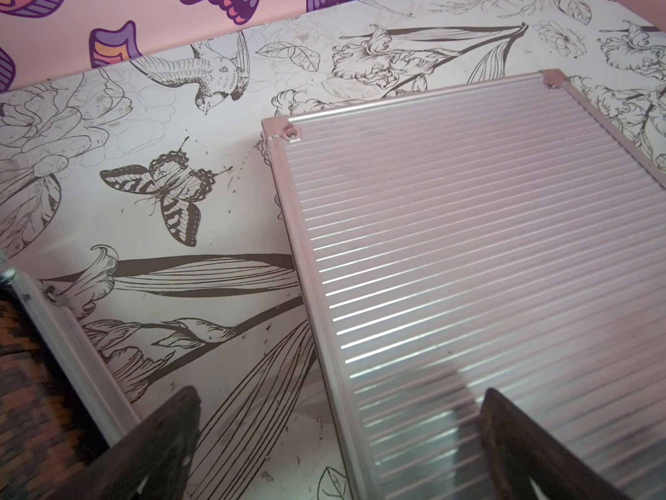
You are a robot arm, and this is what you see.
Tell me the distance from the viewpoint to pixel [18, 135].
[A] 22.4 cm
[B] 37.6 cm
A
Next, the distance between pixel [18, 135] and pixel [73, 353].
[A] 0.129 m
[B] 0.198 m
B
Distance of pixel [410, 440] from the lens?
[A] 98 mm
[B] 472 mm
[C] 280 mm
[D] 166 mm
A
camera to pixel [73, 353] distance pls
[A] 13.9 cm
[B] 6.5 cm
A
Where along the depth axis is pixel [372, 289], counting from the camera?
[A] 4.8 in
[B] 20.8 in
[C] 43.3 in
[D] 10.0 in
A
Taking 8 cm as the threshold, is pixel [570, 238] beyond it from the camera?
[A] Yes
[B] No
A
